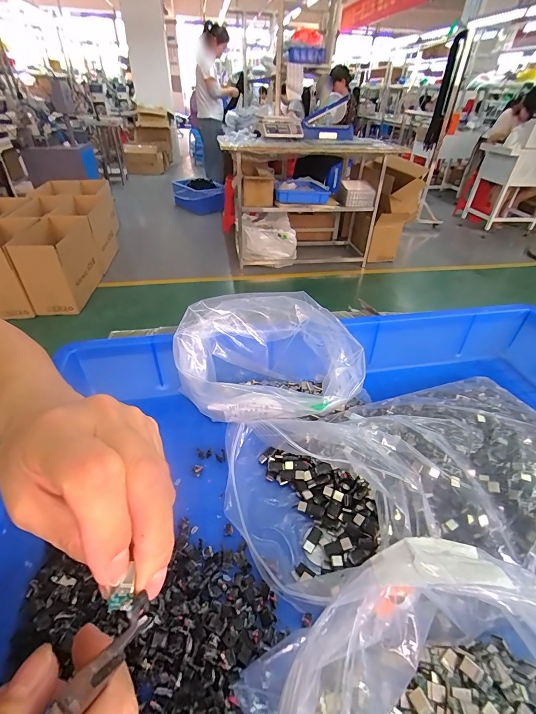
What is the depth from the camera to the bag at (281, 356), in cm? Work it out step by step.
Edge pixels: (173, 356), (365, 356)
Physical size across the line of sight ≈ 17.1 cm
Size in the image = 365 − 173 = 192 px
Focal length ≈ 330 px
Depth = focal length × physical size ÷ size in the image = 330 × 17.1 ÷ 192 = 29.4 cm
